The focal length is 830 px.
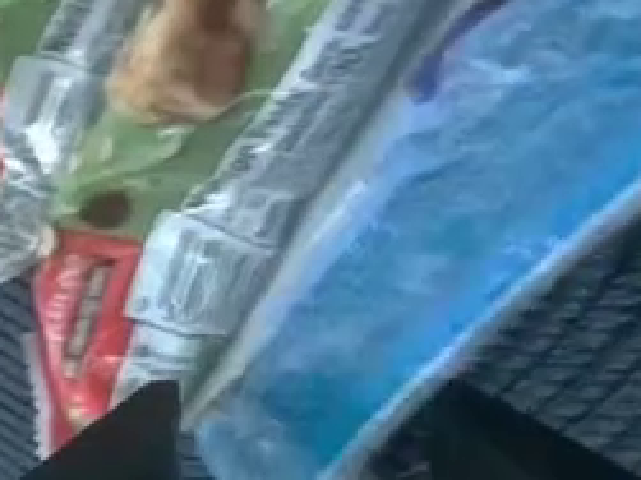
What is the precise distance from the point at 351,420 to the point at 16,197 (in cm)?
6.2

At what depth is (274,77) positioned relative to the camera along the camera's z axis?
10.2 centimetres

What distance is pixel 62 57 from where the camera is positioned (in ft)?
0.370

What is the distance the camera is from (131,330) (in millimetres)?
123

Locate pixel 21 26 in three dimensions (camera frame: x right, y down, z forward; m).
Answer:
(-0.041, -0.029, 0.111)

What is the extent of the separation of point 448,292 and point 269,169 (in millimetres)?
28

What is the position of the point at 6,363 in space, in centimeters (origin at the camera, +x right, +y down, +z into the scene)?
(-7.0, 2.8, 17.9)

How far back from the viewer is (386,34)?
96 millimetres

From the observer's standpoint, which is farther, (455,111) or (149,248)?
(149,248)

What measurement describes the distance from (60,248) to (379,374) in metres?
0.053

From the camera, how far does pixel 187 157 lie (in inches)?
4.37

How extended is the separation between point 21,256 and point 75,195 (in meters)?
0.021

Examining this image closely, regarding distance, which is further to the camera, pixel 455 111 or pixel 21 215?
pixel 21 215

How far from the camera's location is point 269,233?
0.369ft

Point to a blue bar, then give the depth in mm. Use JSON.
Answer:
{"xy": [570, 141], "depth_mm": 92}

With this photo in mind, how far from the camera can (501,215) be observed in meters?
0.095

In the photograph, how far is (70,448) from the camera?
3.18 inches
